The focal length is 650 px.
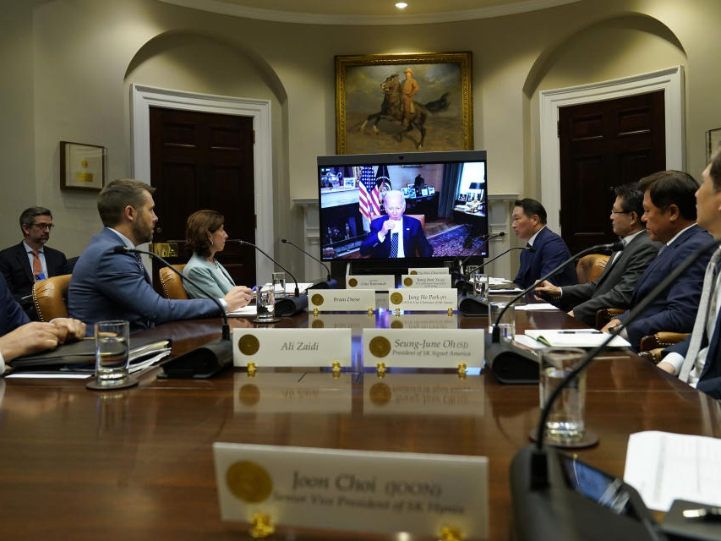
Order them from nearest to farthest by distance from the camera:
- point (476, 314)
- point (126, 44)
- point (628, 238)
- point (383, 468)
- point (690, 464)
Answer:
point (383, 468), point (690, 464), point (476, 314), point (628, 238), point (126, 44)

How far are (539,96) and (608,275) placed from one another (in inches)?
155

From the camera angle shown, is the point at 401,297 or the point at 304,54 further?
the point at 304,54

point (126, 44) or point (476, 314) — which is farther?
point (126, 44)

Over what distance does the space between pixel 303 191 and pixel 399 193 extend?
3.95 feet

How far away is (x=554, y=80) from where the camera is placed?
7125 mm

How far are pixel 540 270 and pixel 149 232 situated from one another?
305cm

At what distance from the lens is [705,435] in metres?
1.02

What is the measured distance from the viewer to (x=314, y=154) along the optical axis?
290 inches

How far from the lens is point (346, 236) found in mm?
6846

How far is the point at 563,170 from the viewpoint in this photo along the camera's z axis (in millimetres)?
7087

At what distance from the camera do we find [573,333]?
1951mm

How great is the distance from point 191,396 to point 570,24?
6.67 m

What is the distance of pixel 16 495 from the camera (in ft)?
2.60

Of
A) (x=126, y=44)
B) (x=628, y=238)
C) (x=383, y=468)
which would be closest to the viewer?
(x=383, y=468)

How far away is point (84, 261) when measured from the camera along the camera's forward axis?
262 centimetres

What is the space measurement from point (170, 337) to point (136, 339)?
0.18m

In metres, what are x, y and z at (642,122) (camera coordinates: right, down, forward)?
(2.80, -1.46, 6.52)

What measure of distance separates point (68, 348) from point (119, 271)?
933mm

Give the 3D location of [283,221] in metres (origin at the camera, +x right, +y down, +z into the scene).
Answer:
(-0.87, -0.55, 7.40)

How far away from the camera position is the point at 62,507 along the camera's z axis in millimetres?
755

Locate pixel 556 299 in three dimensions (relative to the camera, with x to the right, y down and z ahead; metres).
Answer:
(1.25, 0.19, 4.18)

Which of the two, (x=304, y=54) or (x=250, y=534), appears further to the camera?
(x=304, y=54)
